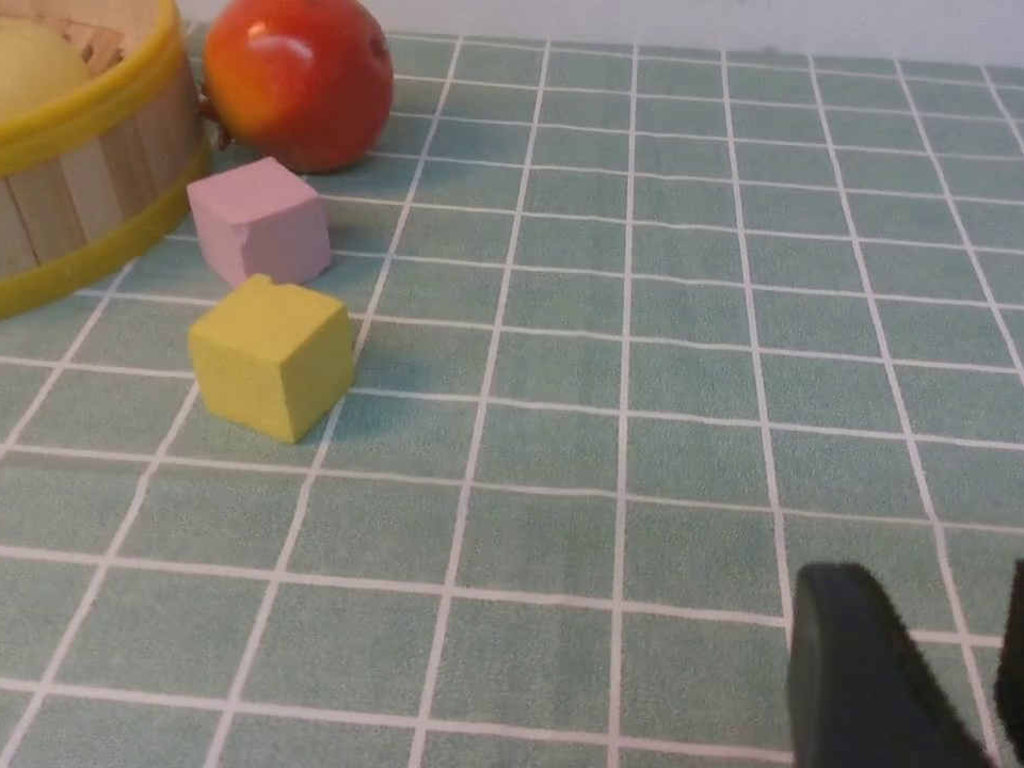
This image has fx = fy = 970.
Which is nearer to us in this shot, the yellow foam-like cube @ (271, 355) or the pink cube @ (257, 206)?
yellow foam-like cube
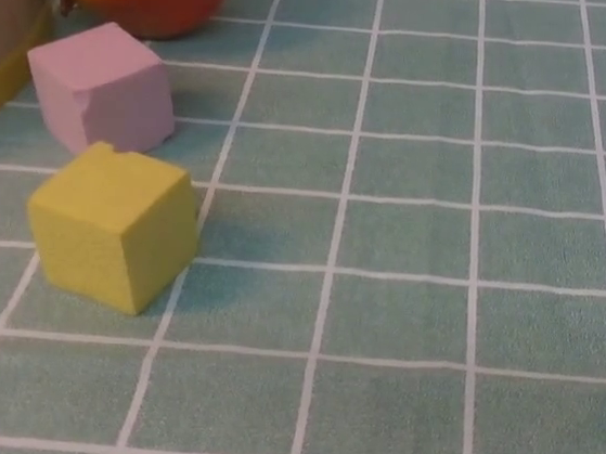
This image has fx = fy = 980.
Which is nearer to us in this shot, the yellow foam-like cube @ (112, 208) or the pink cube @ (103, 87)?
yellow foam-like cube
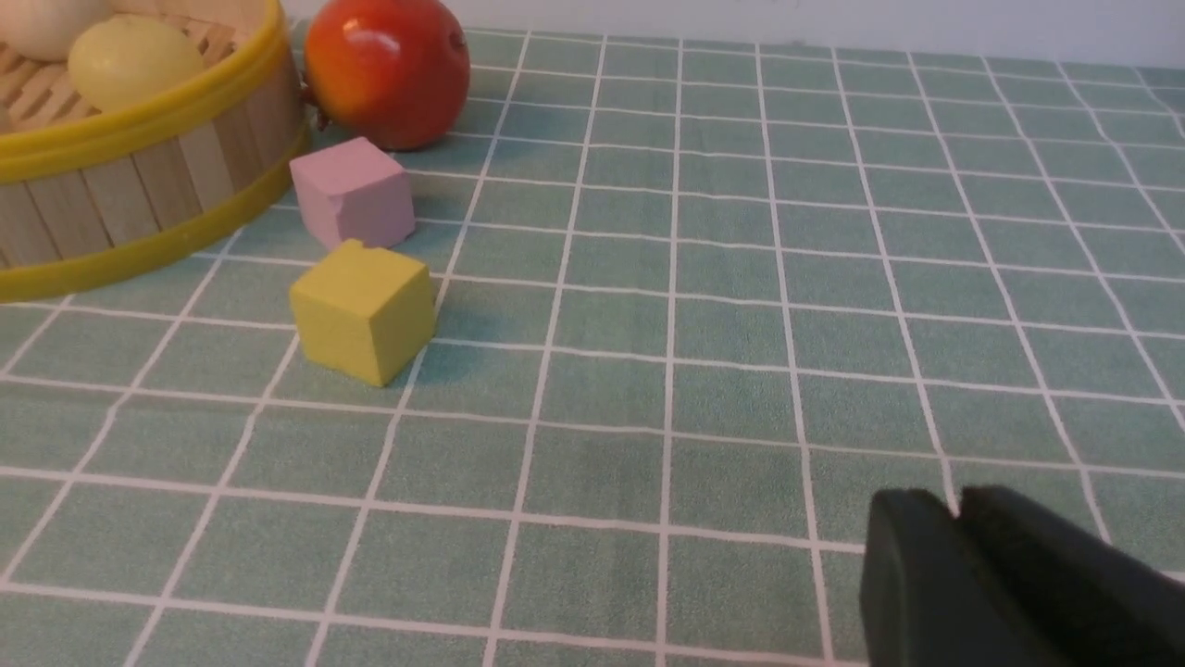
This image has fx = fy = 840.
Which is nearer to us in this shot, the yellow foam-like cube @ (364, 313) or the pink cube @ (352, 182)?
yellow foam-like cube
